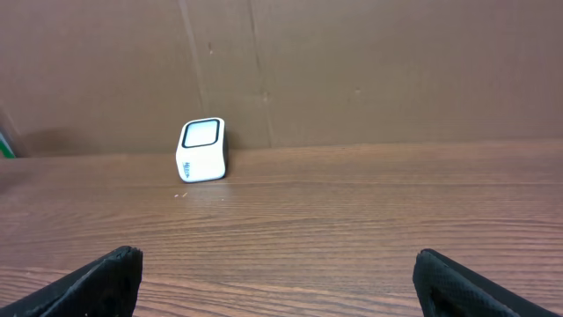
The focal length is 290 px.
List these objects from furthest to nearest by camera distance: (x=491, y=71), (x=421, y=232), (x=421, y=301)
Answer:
1. (x=491, y=71)
2. (x=421, y=232)
3. (x=421, y=301)

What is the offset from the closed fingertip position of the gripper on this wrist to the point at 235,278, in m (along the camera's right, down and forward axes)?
(-0.050, 0.104, 0.231)

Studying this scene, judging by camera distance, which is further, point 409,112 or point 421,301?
point 409,112

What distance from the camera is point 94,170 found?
674mm

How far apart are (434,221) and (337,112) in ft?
0.972

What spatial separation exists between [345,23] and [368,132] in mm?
218

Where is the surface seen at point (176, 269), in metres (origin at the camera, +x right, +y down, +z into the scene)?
(-0.126, 0.139, 0.350)

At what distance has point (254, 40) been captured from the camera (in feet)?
1.857

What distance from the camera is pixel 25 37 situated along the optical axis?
2.266 feet

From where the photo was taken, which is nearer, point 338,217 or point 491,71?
point 338,217

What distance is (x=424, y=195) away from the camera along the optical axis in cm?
42.0

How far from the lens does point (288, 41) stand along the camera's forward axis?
0.554 metres

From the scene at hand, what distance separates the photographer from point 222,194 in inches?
19.70

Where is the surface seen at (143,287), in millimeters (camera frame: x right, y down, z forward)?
(-158, 152, 331)

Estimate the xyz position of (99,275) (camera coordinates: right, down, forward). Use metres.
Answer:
(-0.047, 0.031, 0.074)

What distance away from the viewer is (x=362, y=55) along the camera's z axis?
1.758 ft

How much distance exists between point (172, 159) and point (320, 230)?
428 millimetres

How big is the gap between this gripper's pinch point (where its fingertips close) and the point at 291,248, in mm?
275

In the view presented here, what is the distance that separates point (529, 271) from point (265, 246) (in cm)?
28.1

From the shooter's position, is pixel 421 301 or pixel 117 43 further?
pixel 117 43

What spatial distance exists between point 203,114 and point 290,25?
0.902 feet

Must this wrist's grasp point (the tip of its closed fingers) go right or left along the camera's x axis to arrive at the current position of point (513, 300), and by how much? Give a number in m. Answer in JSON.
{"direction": "right", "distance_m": 0.051}

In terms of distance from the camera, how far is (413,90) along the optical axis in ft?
1.779

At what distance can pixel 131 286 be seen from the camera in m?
0.090

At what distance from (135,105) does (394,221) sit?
0.635 meters

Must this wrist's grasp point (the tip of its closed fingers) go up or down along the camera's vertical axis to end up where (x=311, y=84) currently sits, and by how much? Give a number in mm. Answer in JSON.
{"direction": "up", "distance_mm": 182}

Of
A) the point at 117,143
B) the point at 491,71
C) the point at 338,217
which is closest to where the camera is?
the point at 338,217
